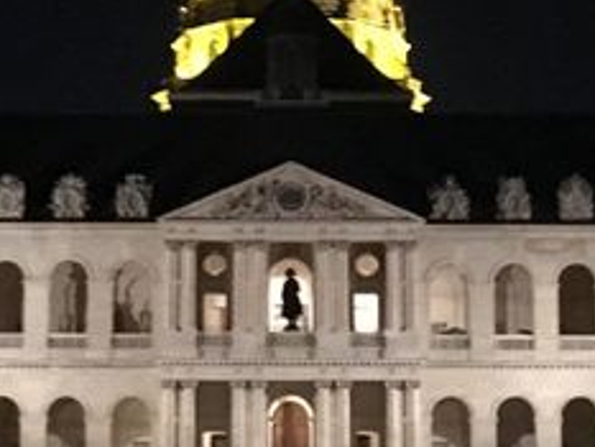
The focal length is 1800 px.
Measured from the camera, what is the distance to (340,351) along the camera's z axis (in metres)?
73.2

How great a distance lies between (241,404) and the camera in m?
73.0

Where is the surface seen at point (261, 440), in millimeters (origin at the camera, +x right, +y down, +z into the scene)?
(-1445, 8774, 72850)

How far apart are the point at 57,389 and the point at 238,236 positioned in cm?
985

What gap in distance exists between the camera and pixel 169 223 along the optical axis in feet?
241

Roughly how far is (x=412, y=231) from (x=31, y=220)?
15.8 m

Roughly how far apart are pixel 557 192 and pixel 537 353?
7.04 meters

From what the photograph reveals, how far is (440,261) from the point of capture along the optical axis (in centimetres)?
7536

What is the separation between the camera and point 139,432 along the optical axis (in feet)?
250

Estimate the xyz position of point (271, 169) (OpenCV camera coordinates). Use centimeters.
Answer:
(-104, -218, 7331)

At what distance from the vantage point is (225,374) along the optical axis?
2873 inches

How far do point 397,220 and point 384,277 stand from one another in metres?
2.85

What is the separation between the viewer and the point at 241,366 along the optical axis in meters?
73.1

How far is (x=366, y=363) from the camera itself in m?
73.1

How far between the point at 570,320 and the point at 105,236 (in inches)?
819

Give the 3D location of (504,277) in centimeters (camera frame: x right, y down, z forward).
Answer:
(889, 231, 7742)

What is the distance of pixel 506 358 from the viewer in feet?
245

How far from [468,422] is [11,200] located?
21.3 m
